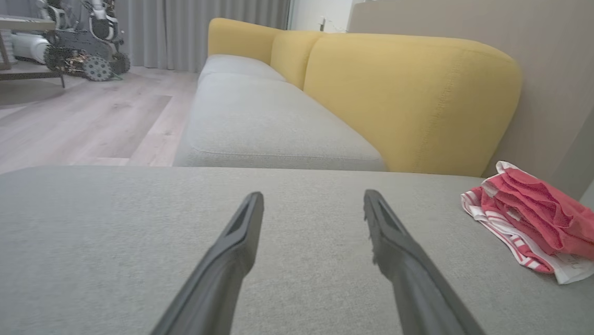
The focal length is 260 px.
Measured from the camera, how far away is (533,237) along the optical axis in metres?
0.323

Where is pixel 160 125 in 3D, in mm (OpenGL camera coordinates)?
(-805, 248, -1559)

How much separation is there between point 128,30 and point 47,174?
341.2 cm

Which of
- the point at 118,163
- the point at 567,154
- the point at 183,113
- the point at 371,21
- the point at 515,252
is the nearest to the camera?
the point at 515,252

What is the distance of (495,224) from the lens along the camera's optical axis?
1.173ft

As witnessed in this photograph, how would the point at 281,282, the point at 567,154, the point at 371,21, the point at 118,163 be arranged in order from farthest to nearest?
the point at 371,21, the point at 118,163, the point at 567,154, the point at 281,282

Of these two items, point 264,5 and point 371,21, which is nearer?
point 371,21

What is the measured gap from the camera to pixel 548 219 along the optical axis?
302 millimetres

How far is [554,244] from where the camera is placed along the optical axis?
0.932ft

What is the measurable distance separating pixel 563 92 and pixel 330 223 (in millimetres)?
742

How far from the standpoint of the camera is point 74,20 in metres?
2.501

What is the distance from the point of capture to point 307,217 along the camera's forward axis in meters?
0.326

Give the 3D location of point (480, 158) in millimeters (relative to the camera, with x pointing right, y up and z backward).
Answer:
(549, 26, -729)

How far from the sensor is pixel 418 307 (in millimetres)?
59

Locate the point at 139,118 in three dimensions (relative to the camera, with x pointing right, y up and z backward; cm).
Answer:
(-96.4, 30.2, -161.3)

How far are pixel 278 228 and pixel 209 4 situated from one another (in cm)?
354.0

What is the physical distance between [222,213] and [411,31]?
1259mm

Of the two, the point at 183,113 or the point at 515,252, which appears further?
the point at 183,113

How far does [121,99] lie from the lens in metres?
1.899

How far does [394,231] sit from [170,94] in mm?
2473

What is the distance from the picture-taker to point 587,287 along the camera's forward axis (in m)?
0.284

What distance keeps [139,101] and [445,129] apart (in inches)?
79.01
